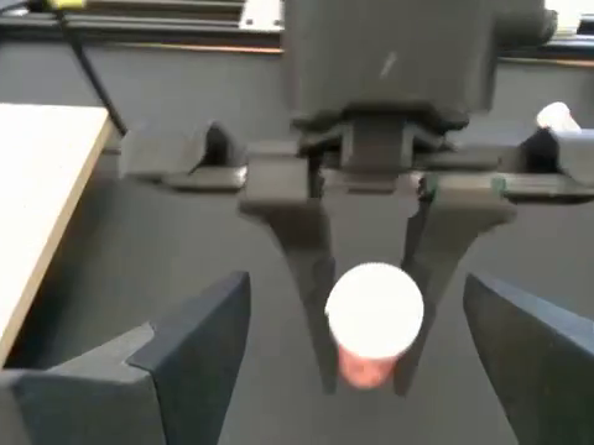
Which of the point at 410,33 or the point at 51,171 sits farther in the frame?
the point at 51,171

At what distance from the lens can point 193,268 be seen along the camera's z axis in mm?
303

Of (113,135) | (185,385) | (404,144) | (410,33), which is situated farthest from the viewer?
(113,135)

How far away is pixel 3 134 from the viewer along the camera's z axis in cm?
32.6

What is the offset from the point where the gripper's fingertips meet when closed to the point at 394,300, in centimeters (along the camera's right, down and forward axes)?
(1.1, 0.2, 0.4)

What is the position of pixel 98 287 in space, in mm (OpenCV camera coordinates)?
(-143, 47, 297)

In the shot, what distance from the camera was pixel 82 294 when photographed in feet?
0.96

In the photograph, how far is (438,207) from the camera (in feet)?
0.43

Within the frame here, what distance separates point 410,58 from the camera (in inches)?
3.80

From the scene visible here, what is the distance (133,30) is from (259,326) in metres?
0.39

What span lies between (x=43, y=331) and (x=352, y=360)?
24.9 cm

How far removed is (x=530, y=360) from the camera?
2.94 inches

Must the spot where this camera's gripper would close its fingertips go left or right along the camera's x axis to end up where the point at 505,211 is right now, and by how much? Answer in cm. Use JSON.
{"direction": "right", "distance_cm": 5.2}

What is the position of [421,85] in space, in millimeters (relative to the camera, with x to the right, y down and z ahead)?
(31, -34, 97)

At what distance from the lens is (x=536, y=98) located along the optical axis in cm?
40.6

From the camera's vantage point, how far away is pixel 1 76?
0.44 metres

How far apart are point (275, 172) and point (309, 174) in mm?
12

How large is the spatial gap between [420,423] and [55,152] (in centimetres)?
32.0

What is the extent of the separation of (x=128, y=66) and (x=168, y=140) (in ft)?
1.21

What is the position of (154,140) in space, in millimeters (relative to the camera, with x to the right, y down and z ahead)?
(-48, -28, 139)

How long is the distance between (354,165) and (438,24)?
0.04 m

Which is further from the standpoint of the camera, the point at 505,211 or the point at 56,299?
the point at 56,299

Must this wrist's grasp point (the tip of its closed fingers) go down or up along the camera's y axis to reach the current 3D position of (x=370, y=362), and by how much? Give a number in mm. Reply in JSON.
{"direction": "down", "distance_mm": 19}

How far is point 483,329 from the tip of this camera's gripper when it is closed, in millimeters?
32

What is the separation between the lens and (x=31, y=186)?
29.5cm

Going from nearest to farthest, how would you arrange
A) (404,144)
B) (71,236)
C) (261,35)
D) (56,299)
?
(404,144) < (56,299) < (71,236) < (261,35)
